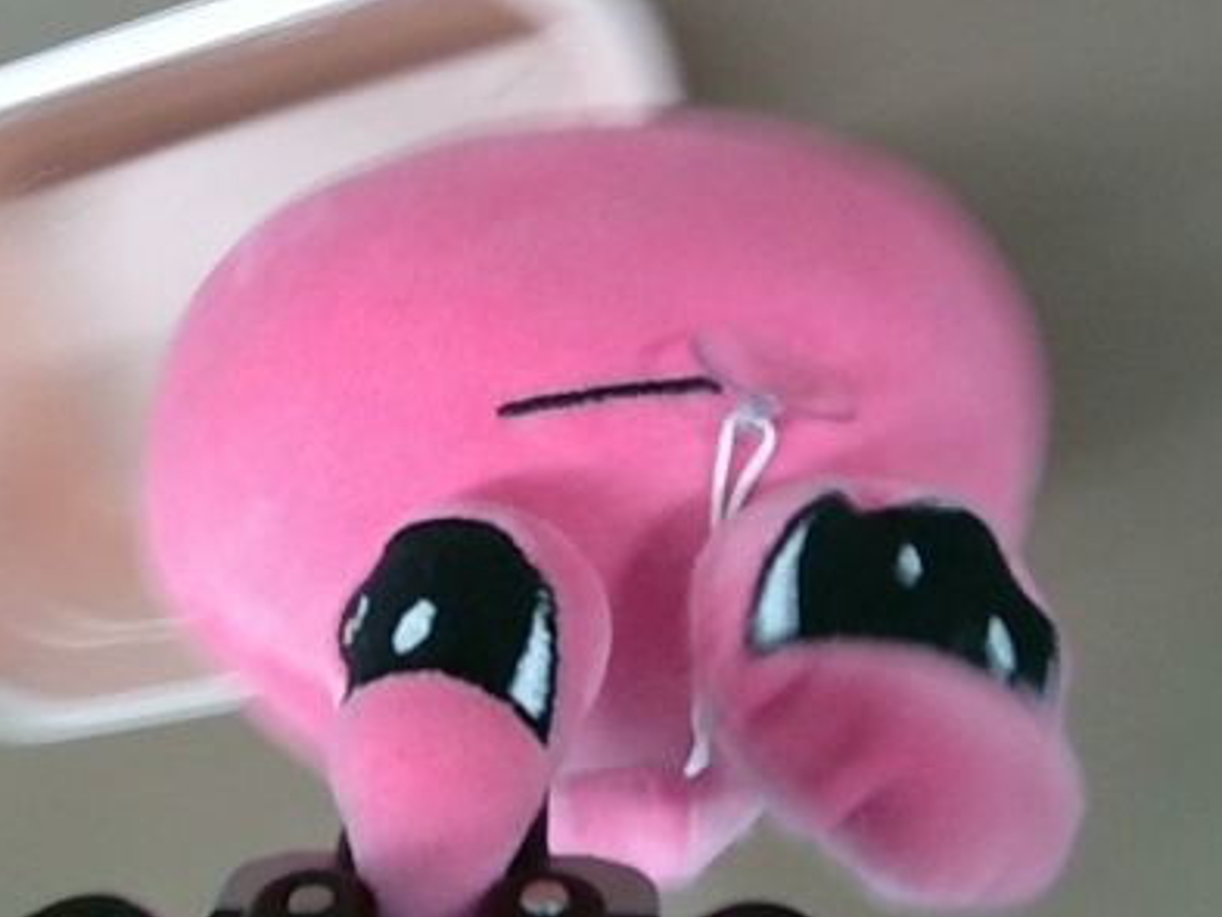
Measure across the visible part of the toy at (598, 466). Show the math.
True size ≈ 14.1 cm
Edges: (503, 133), (711, 859)
Size in the image = √((711 − 503)² + (859 − 133)²) = 755 px
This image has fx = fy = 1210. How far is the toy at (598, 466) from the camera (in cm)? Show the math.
Distance from the camera = focal length × true size ÷ size in the image = 1210 × 14.1 ÷ 755 = 22.6 cm
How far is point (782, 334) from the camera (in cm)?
22.2
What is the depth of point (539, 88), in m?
0.491
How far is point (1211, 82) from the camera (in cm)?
47.4
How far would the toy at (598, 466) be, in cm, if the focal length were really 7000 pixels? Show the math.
Distance from the camera = focal length × true size ÷ size in the image = 7000 × 14.1 ÷ 755 = 130.7 cm
